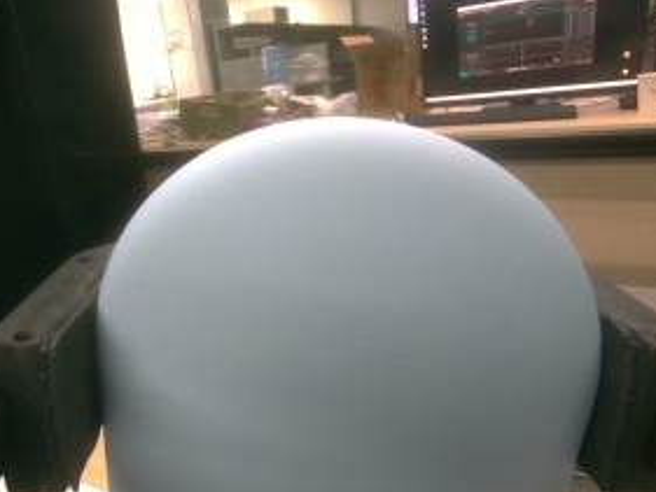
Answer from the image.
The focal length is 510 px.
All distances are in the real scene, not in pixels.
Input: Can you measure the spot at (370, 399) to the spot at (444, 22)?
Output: I get 1791 millimeters.
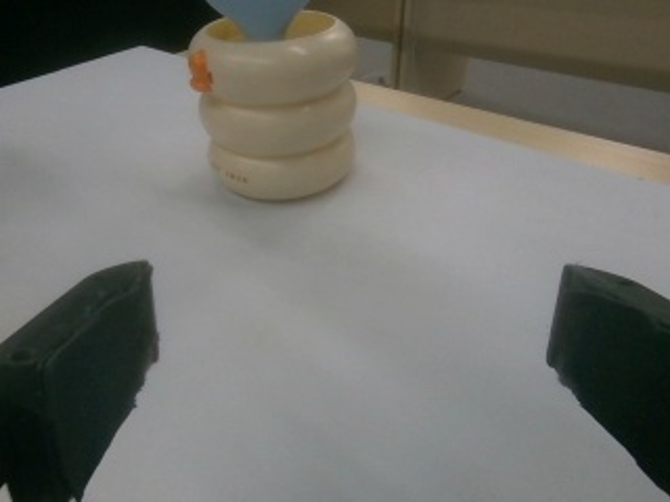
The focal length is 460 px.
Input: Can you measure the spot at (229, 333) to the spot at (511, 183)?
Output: I get 219 millimeters.
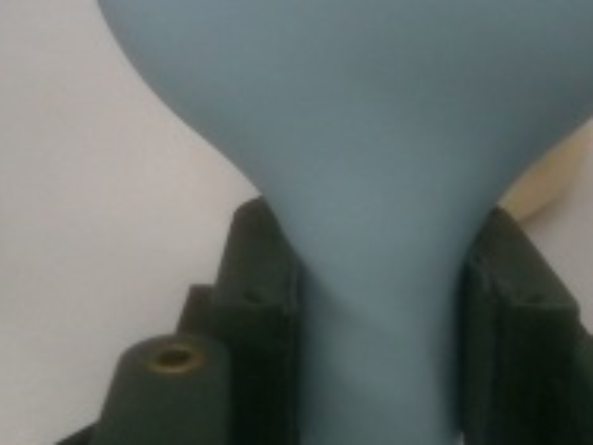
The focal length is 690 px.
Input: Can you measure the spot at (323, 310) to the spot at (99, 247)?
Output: I get 223 millimeters.
